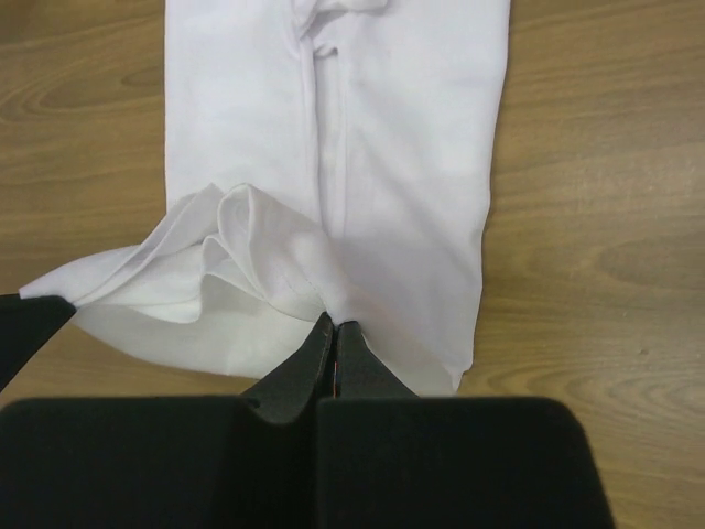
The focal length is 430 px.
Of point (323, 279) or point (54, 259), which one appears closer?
point (323, 279)

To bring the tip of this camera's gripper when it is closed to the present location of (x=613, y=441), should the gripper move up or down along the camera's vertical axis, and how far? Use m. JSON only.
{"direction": "down", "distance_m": 0.074}

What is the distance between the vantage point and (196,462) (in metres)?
0.031

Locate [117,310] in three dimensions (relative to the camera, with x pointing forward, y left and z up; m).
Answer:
(0.207, 0.115, -0.021)

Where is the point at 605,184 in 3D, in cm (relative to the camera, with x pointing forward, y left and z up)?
(21.9, -12.8, 4.2)

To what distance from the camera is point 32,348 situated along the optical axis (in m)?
0.200

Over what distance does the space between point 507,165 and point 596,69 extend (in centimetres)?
6.2

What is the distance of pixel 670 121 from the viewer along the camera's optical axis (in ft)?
0.677

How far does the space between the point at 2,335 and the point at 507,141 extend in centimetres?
26.3

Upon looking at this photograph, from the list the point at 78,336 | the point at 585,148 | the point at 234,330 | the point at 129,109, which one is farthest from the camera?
the point at 78,336

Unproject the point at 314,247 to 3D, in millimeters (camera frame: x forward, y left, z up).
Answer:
(172, 16, 8)

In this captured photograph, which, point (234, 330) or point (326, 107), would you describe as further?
point (326, 107)

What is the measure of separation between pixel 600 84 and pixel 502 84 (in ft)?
0.156

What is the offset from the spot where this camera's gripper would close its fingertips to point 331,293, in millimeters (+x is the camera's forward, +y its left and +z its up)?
(0, 2, 10)

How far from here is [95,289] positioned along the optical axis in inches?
8.01

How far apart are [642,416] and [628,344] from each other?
1.52 inches

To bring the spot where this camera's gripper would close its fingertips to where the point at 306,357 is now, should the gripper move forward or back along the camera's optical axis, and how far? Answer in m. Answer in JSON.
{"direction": "back", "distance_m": 0.047}

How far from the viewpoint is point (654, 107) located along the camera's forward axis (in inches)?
8.19

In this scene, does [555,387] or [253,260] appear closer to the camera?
[253,260]

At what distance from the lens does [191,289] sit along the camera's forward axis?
0.194 meters

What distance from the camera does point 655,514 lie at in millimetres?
226

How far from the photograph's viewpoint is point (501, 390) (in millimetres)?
248

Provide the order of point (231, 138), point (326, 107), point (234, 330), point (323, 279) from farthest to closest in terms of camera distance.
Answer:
1. point (231, 138)
2. point (326, 107)
3. point (234, 330)
4. point (323, 279)

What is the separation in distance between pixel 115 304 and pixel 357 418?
0.208 metres

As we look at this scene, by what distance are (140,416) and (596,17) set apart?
264 millimetres

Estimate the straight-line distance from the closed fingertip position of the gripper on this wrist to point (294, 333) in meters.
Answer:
0.036

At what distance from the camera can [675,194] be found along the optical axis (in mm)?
208
